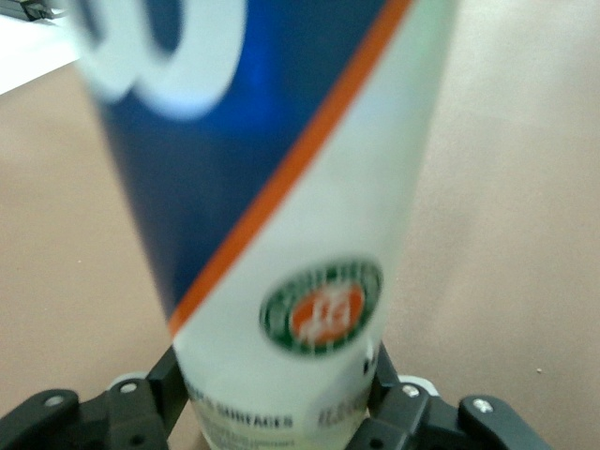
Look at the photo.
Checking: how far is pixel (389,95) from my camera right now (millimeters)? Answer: 66
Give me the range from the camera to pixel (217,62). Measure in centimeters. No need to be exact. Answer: 6
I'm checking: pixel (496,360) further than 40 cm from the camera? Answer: no
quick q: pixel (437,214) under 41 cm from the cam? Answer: yes
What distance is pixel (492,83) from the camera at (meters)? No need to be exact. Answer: 0.39
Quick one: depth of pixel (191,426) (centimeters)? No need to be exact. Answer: 18
